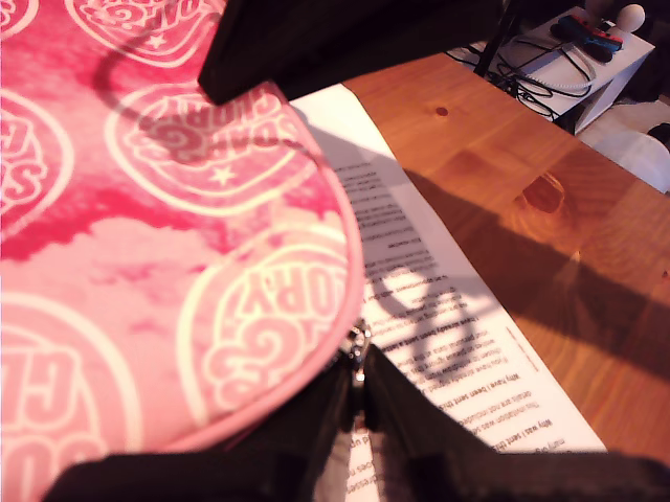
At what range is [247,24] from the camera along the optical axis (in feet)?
0.40

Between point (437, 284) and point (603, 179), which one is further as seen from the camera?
point (603, 179)

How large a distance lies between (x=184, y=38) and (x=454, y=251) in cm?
16.4

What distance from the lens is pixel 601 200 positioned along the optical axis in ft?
1.02

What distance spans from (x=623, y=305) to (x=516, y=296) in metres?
0.06

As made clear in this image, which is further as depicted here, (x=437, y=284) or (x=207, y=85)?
(x=437, y=284)

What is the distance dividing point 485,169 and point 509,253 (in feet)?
0.23

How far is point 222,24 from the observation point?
0.13 meters

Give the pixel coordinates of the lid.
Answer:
(125, 261)

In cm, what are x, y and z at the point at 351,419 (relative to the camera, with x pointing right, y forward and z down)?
(0.2, 11.7, 4.0)

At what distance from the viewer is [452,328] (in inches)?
8.60

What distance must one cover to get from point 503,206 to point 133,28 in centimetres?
21.7

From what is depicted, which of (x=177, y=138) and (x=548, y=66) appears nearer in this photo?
(x=177, y=138)

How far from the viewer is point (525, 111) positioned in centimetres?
36.3

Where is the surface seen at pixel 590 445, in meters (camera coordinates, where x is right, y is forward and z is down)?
(0.103, 0.197, 0.078)

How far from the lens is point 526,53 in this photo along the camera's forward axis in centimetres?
123.9

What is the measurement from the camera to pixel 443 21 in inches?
5.22

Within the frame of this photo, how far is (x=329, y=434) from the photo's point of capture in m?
0.09
